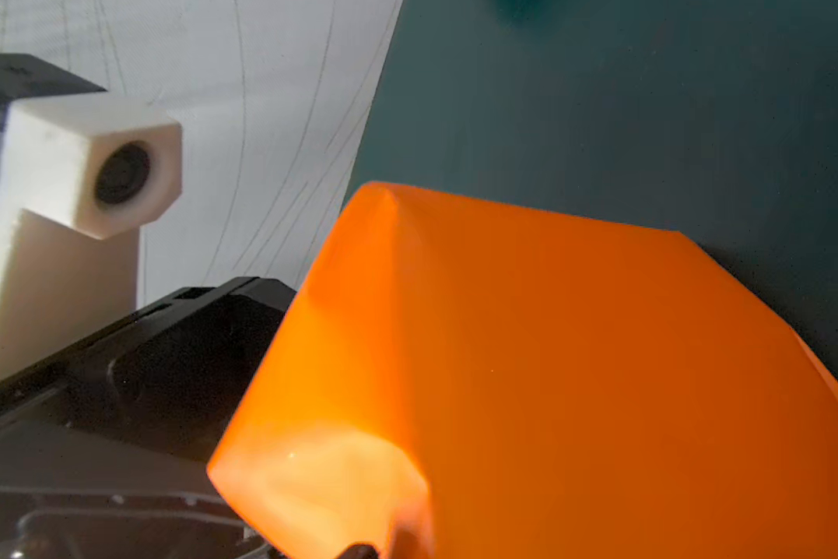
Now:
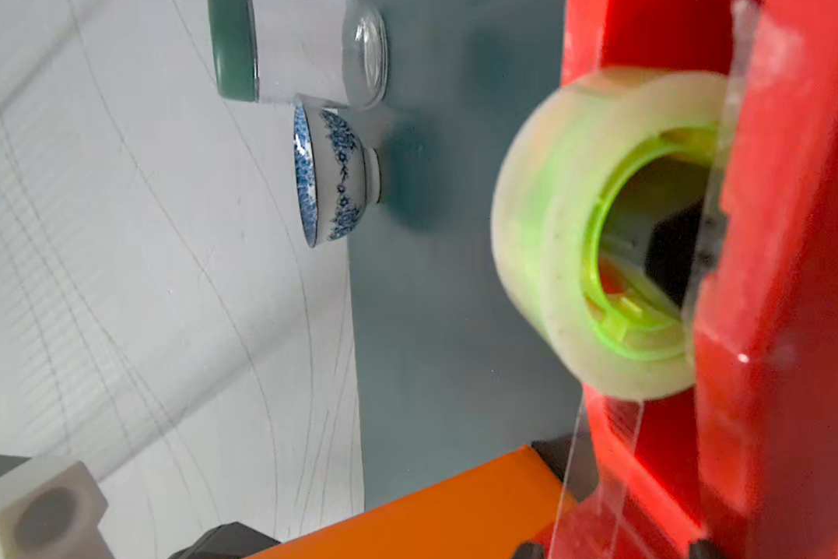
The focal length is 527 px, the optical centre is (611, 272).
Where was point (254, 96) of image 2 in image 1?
out of view
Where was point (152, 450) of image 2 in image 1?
hidden
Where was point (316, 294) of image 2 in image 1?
[340, 52]
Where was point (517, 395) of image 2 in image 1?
[683, 185]
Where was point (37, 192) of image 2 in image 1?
out of view
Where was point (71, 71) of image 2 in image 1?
out of view
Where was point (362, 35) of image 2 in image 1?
out of view
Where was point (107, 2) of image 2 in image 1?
out of view
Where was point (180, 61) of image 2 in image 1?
out of view
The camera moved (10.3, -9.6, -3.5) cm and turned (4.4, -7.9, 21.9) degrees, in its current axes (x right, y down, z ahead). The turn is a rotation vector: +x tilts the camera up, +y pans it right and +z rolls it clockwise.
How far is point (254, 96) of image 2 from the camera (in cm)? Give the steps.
Match in image 1: out of view, so can't triangulate
Depth by eye ~ 38.6 cm
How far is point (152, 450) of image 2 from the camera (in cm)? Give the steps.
Match in image 1: hidden, so can't triangulate
Depth by eye ~ 59.7 cm
